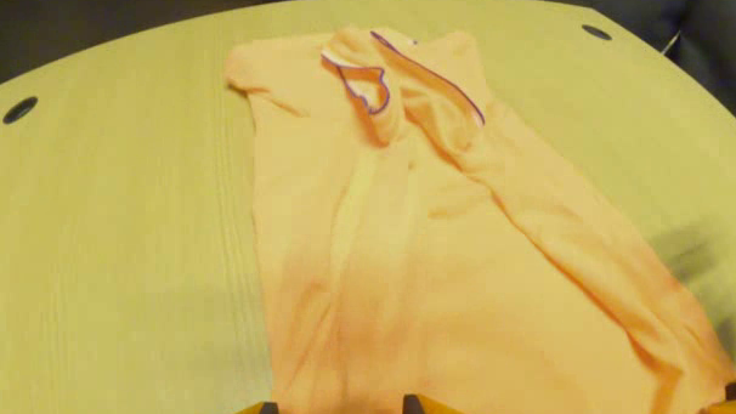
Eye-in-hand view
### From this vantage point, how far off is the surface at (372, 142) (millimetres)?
270mm

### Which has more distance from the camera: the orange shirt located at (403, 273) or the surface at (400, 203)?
The surface at (400, 203)

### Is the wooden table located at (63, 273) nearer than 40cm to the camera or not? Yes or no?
Yes

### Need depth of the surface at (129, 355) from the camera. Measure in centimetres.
16.3cm

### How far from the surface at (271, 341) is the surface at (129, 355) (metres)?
0.082m

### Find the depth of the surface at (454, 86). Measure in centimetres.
27.5cm

